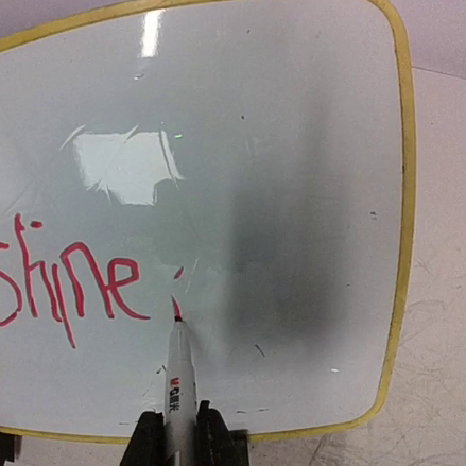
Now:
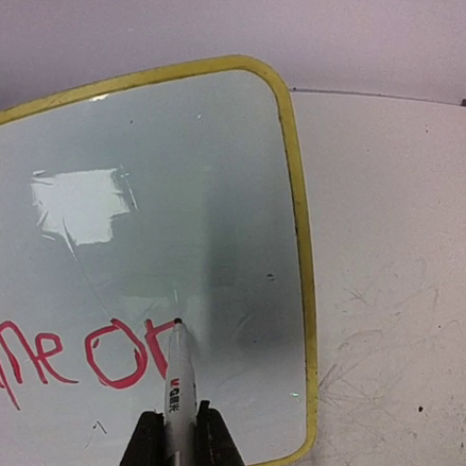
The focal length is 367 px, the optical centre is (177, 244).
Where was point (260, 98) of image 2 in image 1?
[378, 28]
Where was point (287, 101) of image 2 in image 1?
[403, 35]
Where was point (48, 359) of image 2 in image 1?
[119, 289]
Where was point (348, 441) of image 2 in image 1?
[405, 411]
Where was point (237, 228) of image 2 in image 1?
[347, 157]
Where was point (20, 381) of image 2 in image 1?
[82, 314]
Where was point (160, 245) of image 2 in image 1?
[267, 166]
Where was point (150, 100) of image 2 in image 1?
[269, 12]
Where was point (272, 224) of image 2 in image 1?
[381, 158]
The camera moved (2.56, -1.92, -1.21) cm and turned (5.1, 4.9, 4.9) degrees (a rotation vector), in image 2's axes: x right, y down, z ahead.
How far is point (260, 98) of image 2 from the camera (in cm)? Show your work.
Same point in image 1: (378, 28)
Lens distortion: too large to triangulate
Estimated depth ~ 12.7 cm
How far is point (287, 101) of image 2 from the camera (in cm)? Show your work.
Same point in image 1: (403, 35)
Lens distortion: too large to triangulate
Estimated depth ~ 12.7 cm
